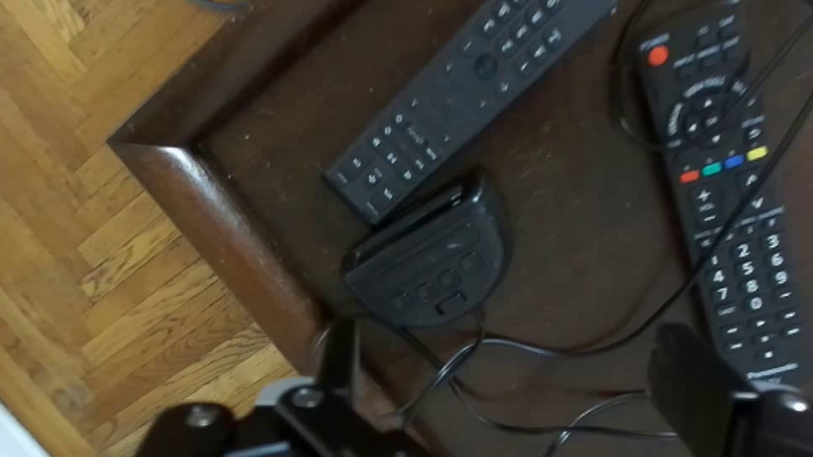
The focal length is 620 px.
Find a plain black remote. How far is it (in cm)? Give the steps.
Pixel: (471, 91)
Edges: (440, 50), (499, 113)
Apparent span = √((499 - 440)² + (113 - 50)²) = 86 px
Real span ≈ 4.5 cm
Distance = focal length · real span / apparent span = 620 · 4.5 / 86 = 32.4 cm
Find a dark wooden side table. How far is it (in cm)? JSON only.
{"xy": [240, 250], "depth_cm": 37.8}
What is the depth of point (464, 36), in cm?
31.2
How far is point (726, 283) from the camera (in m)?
0.33
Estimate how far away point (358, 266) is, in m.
0.35
